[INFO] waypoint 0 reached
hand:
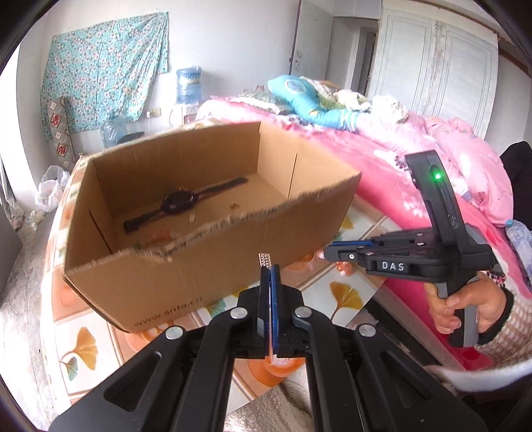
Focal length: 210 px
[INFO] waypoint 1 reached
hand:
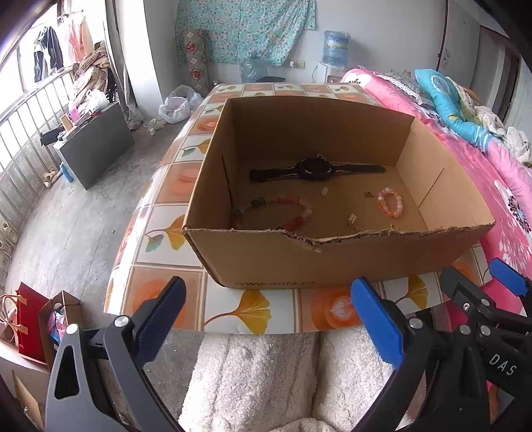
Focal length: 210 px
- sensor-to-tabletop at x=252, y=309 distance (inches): 7.5
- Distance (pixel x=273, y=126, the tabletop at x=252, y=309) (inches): 9.5
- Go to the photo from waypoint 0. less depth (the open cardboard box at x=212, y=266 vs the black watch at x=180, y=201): open cardboard box
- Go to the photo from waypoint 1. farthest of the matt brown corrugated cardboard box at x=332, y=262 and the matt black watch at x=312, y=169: matt black watch
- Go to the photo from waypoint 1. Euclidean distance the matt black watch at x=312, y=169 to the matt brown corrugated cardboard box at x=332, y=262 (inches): 7.1
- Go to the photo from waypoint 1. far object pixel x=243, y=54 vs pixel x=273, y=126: pixel x=243, y=54
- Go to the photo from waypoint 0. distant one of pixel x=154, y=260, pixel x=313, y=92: pixel x=313, y=92
